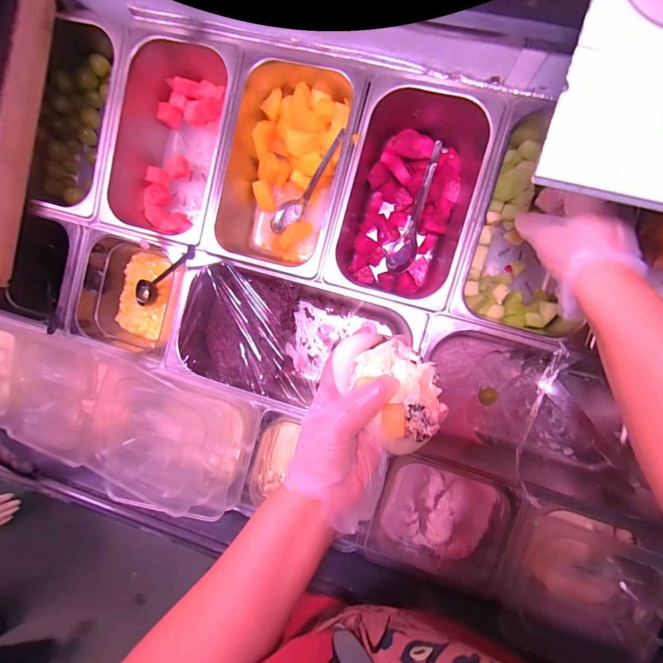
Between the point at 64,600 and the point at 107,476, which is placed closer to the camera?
the point at 107,476

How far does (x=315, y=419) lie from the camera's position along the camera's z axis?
0.968 feet

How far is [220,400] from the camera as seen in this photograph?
441 mm

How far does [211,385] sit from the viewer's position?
17.55 inches

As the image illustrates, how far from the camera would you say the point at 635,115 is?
234mm

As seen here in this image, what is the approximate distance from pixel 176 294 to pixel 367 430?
32.1 cm

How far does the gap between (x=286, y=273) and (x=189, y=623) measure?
13.94 inches

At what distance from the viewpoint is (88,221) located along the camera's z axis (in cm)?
48.4

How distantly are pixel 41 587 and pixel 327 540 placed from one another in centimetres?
192.3

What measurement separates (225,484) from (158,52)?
58.8cm

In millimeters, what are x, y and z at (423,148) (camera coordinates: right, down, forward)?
(126, -250, 464)

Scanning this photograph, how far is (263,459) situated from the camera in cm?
48.2

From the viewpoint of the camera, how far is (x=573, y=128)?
23.8 cm

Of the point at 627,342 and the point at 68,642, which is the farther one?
the point at 68,642

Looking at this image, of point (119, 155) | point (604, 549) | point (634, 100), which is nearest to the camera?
point (634, 100)

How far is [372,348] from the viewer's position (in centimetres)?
31.8

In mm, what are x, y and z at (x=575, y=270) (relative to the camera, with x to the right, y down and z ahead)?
(203, -51, 281)

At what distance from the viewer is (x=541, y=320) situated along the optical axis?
43.5cm

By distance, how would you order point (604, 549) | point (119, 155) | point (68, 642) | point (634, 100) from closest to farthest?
point (634, 100) < point (604, 549) < point (119, 155) < point (68, 642)

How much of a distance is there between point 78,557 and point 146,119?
1795mm

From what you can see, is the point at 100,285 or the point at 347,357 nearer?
the point at 347,357

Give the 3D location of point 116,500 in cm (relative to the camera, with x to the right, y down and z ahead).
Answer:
(-28.9, 22.7, 45.5)

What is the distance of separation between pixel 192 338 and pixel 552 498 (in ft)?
1.814
